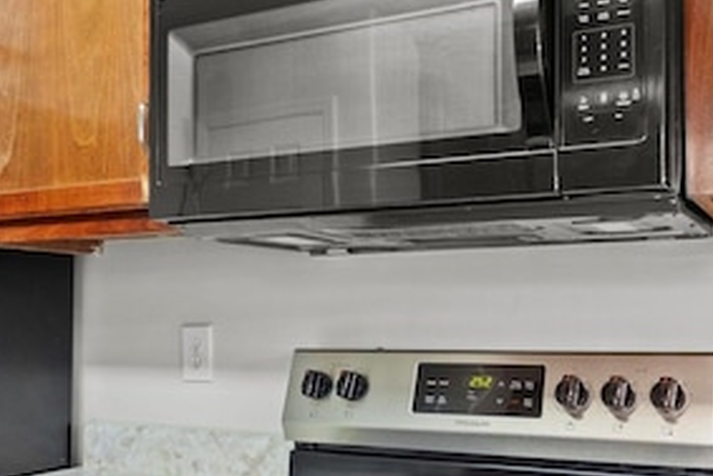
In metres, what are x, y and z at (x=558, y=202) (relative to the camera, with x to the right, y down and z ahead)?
(0.24, -0.04, 1.05)

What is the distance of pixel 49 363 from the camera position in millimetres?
1844

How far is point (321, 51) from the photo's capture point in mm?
1217

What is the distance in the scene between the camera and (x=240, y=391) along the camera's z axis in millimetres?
1700

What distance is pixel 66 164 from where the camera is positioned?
1502 mm

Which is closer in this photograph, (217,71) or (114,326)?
(217,71)

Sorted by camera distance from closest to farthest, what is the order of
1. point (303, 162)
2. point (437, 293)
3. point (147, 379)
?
point (303, 162)
point (437, 293)
point (147, 379)

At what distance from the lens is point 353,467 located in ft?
4.84

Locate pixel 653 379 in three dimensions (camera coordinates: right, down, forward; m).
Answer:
(0.44, 0.21, 1.25)

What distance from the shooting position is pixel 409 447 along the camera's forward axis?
1.43 metres

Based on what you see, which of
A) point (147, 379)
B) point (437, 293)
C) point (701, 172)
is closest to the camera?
point (701, 172)

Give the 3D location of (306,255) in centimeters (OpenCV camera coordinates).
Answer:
(-9, 3, 163)

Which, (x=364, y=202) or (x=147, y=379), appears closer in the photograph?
(x=364, y=202)

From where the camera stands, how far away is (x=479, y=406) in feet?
4.48

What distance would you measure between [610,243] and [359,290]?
465 millimetres

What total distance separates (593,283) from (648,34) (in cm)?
47

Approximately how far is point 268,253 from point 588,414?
27.3 inches

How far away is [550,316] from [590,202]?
15.7 inches

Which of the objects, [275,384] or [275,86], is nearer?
[275,86]

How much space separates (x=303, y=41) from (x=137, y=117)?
1.12 ft

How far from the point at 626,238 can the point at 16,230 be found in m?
1.04

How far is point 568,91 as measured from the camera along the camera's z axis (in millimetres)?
1040

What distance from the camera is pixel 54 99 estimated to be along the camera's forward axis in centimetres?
152
